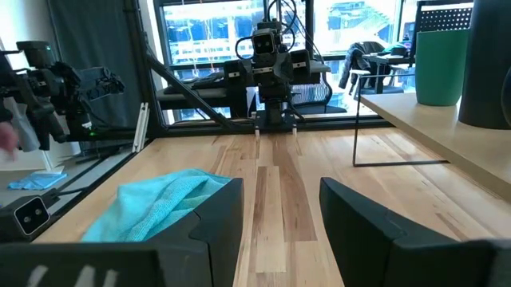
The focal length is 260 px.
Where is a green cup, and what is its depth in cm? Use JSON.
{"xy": [441, 55], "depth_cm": 34.9}
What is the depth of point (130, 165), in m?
0.609
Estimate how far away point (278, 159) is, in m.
0.596
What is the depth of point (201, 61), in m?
3.514
